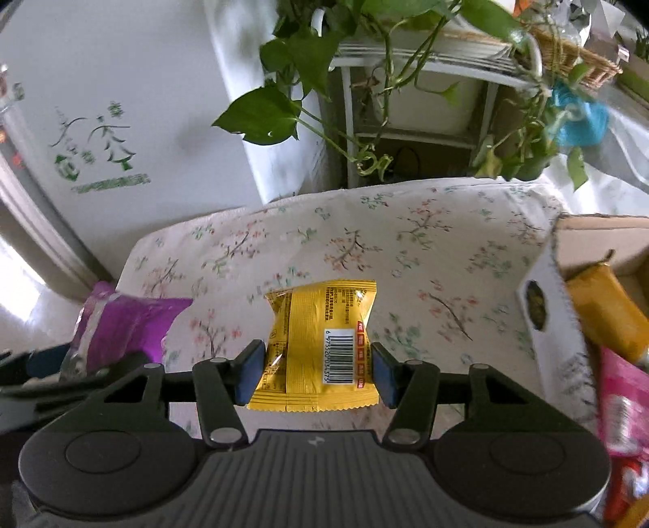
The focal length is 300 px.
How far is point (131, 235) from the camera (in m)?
0.46
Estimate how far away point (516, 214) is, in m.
0.29
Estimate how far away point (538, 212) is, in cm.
28.5
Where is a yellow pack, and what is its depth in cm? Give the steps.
Location: (321, 345)
Opposite edges: (309, 284), (313, 412)
Span in the image = √((313 − 309)² + (412 − 284)²) = 128 px
True span ≈ 6.2 cm
Depth = focal length × true span ÷ span in the image = 300 × 6.2 ÷ 128 = 14.5 cm
